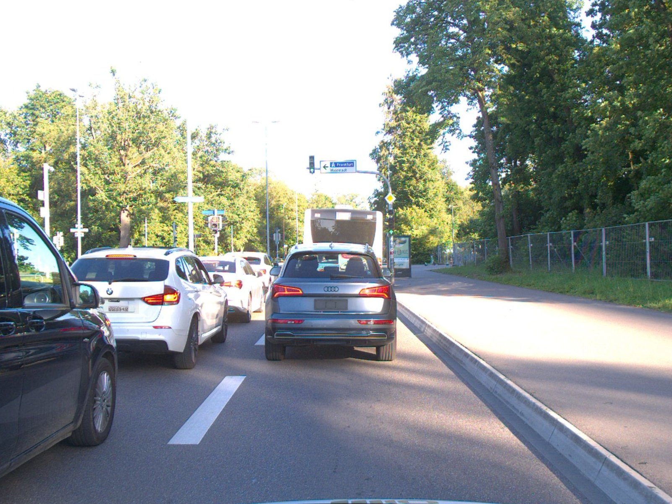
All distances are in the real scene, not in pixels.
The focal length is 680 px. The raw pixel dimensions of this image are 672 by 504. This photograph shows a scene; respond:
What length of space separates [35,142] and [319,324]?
74100 mm

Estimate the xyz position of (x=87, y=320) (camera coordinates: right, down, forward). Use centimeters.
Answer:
(-182, 48, 502)

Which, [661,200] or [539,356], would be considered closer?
[539,356]

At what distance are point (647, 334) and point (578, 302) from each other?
20.2 ft

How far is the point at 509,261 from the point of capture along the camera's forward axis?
41.1 m

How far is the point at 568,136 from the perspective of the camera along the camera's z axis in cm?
3378

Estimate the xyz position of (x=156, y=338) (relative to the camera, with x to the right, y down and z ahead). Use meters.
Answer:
(-2.16, 0.99, 8.22)

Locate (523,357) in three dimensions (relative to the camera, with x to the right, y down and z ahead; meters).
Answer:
(2.43, 1.30, 8.73)

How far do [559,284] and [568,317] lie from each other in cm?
913

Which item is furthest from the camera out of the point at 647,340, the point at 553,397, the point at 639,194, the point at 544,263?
the point at 544,263

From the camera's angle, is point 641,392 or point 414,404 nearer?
point 641,392

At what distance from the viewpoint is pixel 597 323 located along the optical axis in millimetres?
12163

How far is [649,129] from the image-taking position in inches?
926

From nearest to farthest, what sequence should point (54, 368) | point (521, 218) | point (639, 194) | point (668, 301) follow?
1. point (54, 368)
2. point (668, 301)
3. point (639, 194)
4. point (521, 218)

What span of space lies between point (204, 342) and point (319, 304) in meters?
1.92

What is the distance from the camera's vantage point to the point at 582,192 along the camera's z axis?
32.6m

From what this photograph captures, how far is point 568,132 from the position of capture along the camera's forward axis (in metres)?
33.7

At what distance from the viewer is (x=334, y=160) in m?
32.2

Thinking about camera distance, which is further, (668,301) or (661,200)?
(661,200)

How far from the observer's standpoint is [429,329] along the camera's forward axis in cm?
1309

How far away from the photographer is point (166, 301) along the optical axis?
8403 millimetres

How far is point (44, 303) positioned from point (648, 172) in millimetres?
24573

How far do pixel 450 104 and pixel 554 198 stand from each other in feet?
23.1
